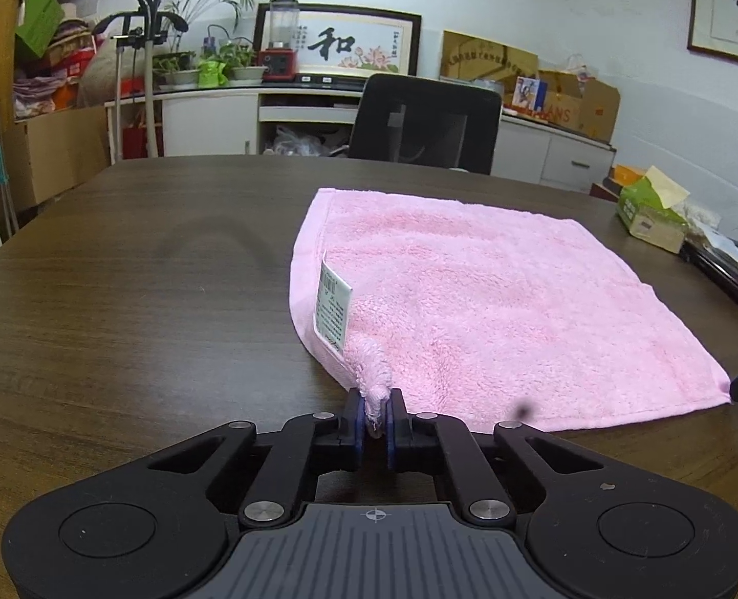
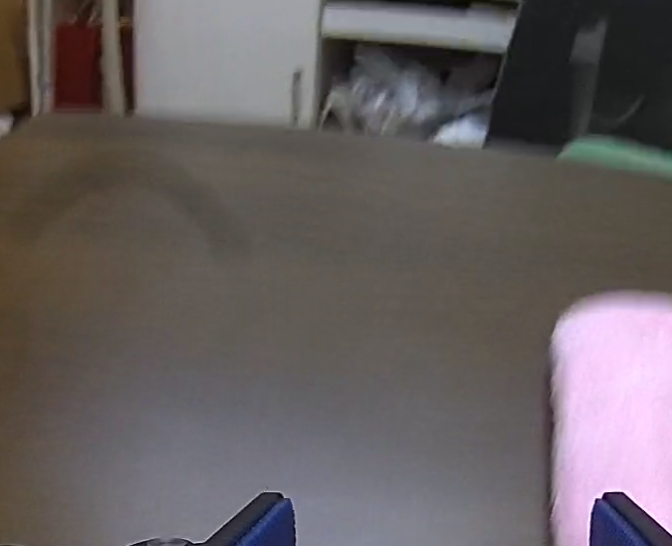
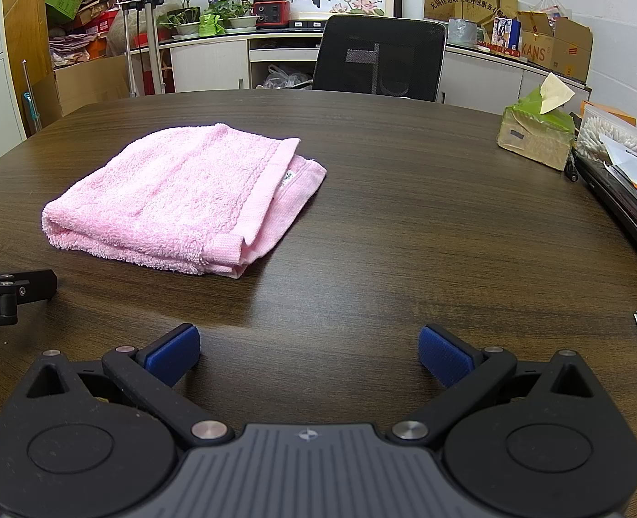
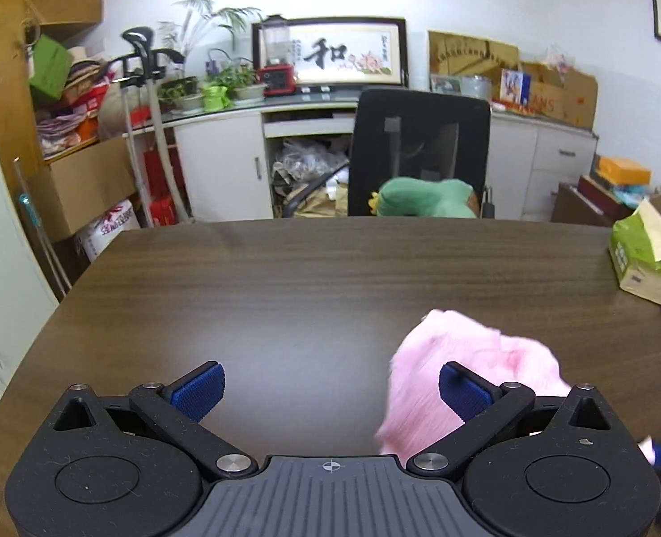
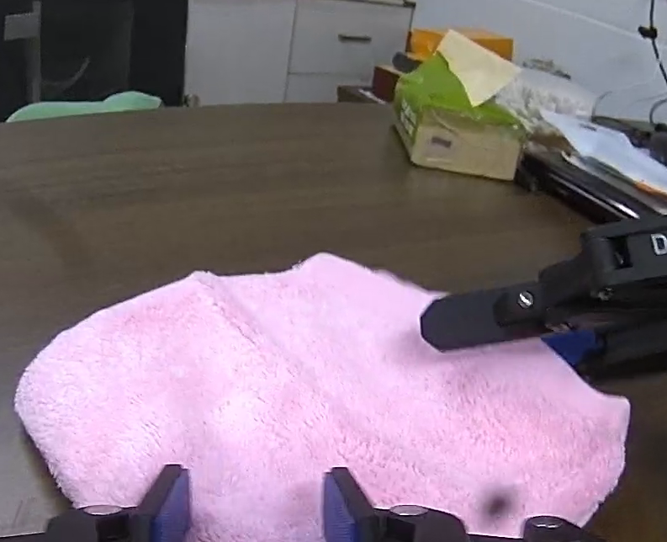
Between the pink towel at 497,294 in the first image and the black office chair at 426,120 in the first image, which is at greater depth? That would be the black office chair.
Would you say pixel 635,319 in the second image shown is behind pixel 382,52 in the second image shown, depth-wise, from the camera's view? No.
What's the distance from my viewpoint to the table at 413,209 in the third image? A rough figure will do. Roughly 25 cm from the viewpoint.
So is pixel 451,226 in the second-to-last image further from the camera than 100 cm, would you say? No.
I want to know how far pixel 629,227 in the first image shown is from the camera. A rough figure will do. Maybe 48 cm.
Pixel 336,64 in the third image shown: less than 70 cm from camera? No.
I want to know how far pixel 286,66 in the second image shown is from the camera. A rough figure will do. That's 154 cm.
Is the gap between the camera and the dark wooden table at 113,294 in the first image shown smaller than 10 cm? No.
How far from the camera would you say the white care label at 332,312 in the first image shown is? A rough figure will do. Estimated at 18 cm.
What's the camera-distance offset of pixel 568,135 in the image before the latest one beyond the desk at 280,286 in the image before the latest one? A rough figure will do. 88 cm.
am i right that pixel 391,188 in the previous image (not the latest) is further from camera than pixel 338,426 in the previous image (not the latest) Yes.
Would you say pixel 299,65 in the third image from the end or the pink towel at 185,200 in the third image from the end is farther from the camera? Pixel 299,65 in the third image from the end is further.
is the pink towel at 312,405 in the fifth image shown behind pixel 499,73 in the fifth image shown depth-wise No.
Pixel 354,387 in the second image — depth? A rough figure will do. 29 cm.
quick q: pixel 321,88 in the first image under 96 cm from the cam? No.
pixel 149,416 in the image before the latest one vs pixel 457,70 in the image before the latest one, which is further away Probably pixel 457,70 in the image before the latest one.
